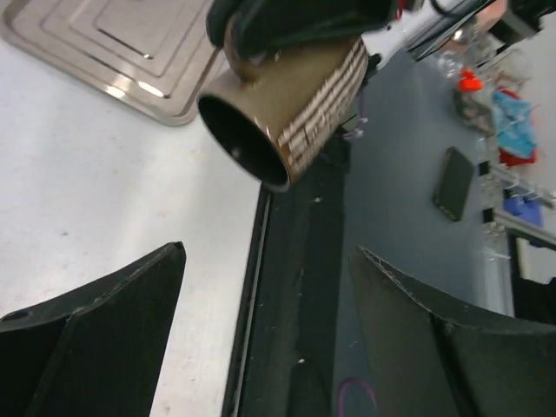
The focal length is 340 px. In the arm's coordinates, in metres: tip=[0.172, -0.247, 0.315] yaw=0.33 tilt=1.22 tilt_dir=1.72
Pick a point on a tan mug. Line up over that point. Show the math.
Tan mug: at (273, 112)
Going straight down, the gripper lands at: (162, 290)
Gap right in the image ≈ -0.004 m
Gap up in the image ≈ 0.059 m
Image right, in the arm's axes = (cos(yaw), sin(yaw)) = (cos(0.33), sin(0.33)) = (0.946, 0.324)
Image up, in the arm's axes = (-sin(yaw), cos(yaw)) = (-0.324, 0.946)
Move = gap right × image right + gap up × image up = -0.004 × (0.946, 0.324) + 0.059 × (-0.324, 0.946) = (-0.023, 0.055) m
New position = tip + move = (0.172, -0.247) + (-0.023, 0.055) = (0.149, -0.192) m
Length of the move = √((-0.023)² + 0.055²) = 0.060 m
Lined up already (within 0.02 m)? 0.060 ≥ 0.02, so no
